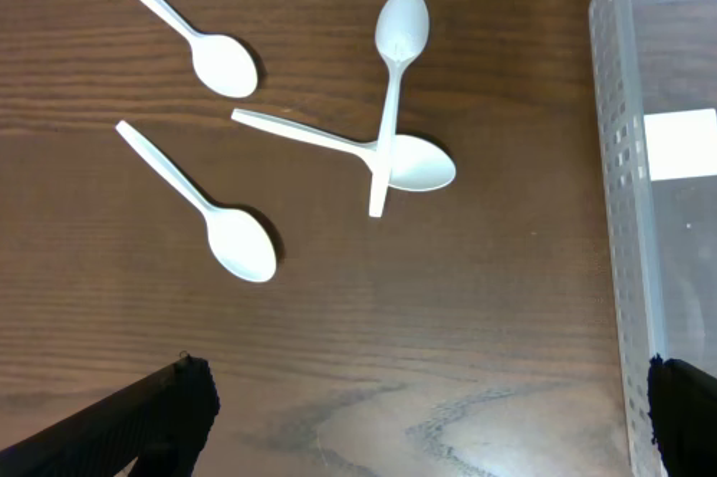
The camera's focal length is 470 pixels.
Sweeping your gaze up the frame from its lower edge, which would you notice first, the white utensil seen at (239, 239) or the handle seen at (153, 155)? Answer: the white utensil
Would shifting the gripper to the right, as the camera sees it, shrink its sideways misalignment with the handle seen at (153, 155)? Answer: no
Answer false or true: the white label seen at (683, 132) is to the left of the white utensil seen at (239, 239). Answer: false
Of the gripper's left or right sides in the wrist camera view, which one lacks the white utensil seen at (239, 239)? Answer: right
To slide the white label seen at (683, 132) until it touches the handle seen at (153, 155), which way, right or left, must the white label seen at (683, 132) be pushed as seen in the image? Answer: left
